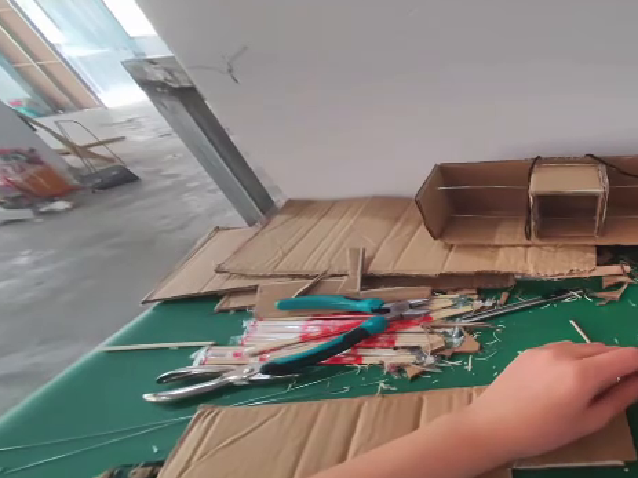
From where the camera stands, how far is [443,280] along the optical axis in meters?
0.452

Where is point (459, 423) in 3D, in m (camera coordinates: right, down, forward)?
(0.074, 0.144, 0.237)

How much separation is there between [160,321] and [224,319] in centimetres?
8.2

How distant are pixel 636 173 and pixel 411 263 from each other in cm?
26.6

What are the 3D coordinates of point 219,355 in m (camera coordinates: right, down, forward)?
(-0.086, 0.144, 0.470)

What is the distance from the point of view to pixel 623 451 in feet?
0.678

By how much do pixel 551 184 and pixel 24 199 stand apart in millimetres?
4171

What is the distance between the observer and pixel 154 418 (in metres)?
0.422

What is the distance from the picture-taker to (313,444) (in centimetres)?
31.7

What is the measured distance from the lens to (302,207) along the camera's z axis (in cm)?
68.2

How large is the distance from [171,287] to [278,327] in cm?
17.9

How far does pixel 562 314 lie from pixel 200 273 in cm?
42.4

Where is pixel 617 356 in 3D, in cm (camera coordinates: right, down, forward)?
(16.2, 8.8, 20.3)

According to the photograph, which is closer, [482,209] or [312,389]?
[312,389]

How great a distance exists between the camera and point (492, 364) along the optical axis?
0.332 meters

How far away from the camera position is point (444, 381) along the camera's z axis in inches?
13.24

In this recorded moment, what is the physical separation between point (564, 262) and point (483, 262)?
8.5cm

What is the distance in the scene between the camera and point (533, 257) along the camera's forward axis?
0.400 meters

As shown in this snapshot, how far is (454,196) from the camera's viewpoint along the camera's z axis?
53.5 cm
